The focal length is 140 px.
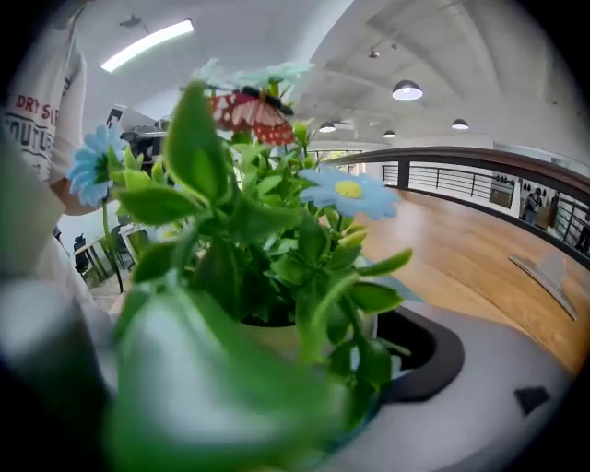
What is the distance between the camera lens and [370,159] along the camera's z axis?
2.744 feet

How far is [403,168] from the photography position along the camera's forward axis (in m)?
0.634
